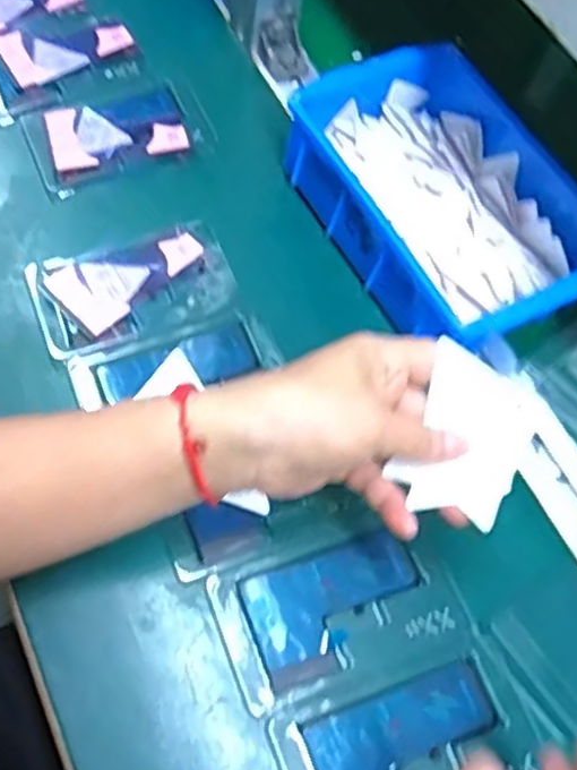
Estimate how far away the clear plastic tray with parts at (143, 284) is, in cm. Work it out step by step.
Edges: (36, 316), (229, 265)
Actual size ~ 12.8 cm
Size in pixels = sqrt((229 - 36)**2 + (316 - 265)**2) = 200 px
Focal length ~ 780 px
Distance from the camera = focal length * actual size / size in pixels = 780 * 12.8 / 200 = 49.9 cm
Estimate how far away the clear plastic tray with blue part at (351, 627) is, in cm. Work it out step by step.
Edges: (229, 663), (438, 569)
Actual size ~ 12.4 cm
Size in pixels = sqrt((438 - 229)**2 + (663 - 569)**2) = 229 px
Distance from the camera = focal length * actual size / size in pixels = 780 * 12.4 / 229 = 42.2 cm
